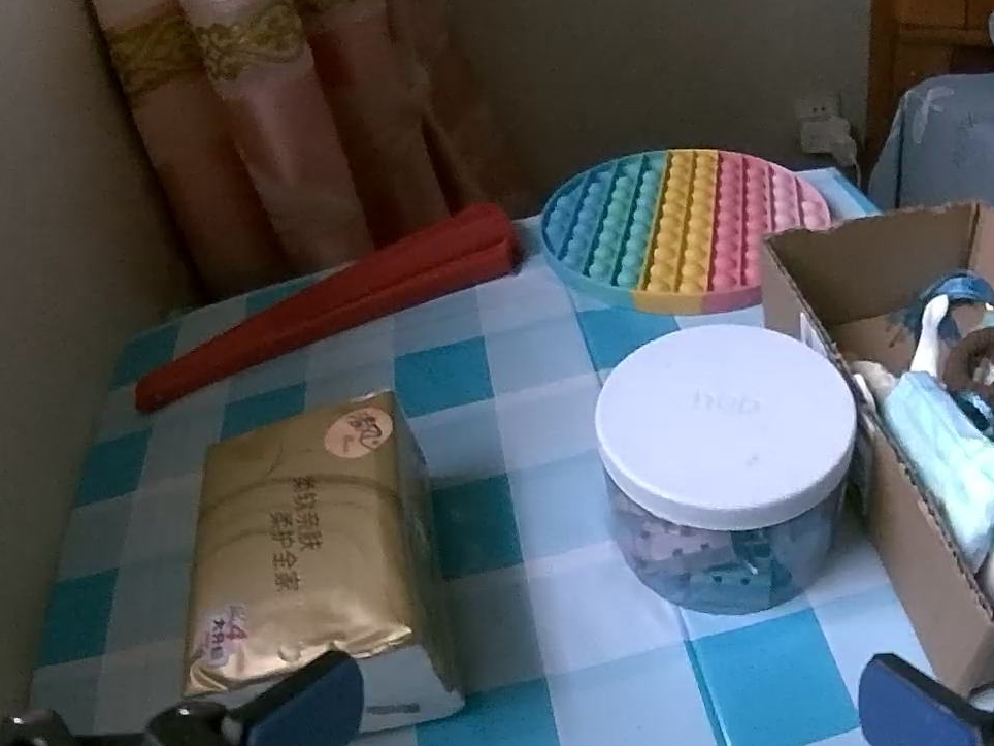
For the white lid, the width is 9 cm.
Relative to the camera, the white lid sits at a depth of 27 cm.
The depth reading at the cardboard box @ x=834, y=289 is 38 cm.
